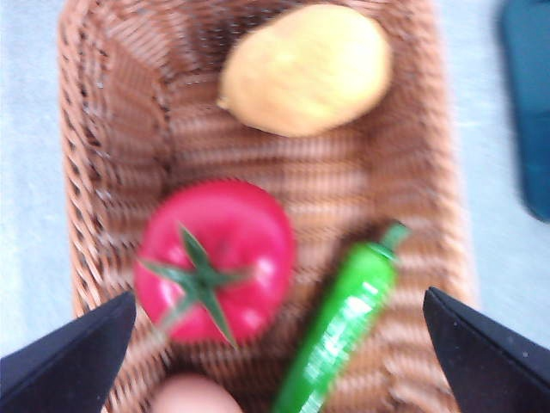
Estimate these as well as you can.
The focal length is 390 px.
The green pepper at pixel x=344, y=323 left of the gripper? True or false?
false
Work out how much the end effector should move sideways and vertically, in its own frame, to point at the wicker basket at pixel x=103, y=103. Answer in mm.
left 96 mm, then up 49 mm
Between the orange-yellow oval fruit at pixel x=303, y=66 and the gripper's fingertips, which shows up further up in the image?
the orange-yellow oval fruit at pixel x=303, y=66
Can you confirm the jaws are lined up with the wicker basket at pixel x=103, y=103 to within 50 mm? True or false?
false
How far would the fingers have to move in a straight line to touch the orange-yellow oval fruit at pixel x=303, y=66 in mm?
121 mm
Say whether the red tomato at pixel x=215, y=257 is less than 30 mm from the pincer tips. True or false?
false
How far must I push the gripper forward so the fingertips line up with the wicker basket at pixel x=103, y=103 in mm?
110 mm
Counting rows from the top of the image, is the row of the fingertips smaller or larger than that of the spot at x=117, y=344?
smaller
